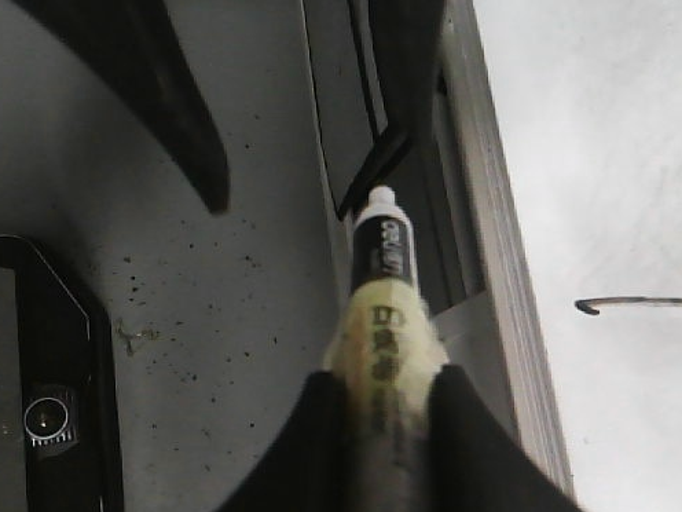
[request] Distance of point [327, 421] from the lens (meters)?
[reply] 0.094 meters
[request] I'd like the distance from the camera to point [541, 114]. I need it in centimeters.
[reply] 28.8 centimeters
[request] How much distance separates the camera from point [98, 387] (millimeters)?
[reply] 925 millimeters
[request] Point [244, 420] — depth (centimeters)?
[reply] 103.4 centimeters
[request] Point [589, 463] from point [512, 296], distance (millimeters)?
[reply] 72 millimeters
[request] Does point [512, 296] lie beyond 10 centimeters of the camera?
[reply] Yes
